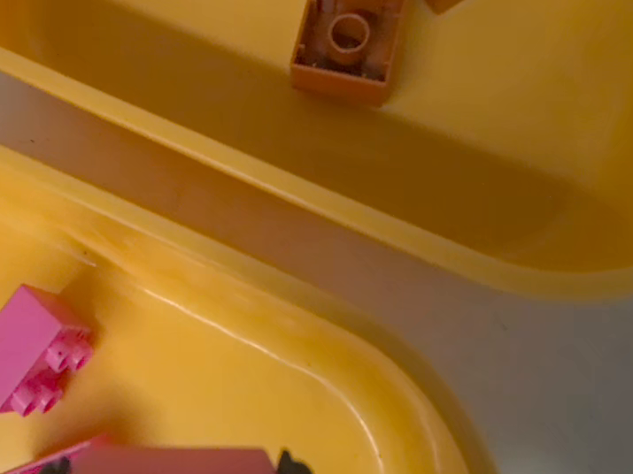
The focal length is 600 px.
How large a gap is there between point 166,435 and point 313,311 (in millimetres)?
85

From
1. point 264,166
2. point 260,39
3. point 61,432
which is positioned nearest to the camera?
point 264,166

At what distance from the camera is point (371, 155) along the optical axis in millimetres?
216

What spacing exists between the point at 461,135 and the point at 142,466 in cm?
16.2

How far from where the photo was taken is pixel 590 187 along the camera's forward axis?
0.701 feet

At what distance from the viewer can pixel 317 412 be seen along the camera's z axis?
202 millimetres

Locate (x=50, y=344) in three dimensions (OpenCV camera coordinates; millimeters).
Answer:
(-81, 31, 172)

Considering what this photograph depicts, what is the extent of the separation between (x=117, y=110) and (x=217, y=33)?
0.085 meters

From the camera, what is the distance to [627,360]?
213mm

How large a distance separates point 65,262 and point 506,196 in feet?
0.499

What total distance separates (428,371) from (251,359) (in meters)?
0.076

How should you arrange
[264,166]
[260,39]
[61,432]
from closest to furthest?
1. [264,166]
2. [61,432]
3. [260,39]

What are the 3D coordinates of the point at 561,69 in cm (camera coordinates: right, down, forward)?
(8.0, -5.5, 22.3)

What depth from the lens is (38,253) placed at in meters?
0.205

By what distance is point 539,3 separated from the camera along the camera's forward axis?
22.6 centimetres

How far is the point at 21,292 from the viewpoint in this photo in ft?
0.568

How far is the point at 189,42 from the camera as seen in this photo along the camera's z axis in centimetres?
22.2

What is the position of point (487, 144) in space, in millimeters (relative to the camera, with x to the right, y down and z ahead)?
(54, -30, 218)

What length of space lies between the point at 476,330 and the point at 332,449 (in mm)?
58

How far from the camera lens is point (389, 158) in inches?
8.52

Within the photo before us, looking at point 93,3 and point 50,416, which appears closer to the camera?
point 50,416

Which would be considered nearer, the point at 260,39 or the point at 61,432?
the point at 61,432

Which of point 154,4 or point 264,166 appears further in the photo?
point 154,4
